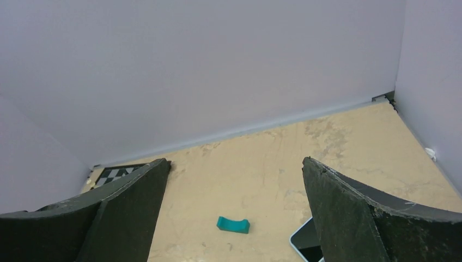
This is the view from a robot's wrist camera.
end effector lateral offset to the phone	Right by 14 cm
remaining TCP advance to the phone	9 cm
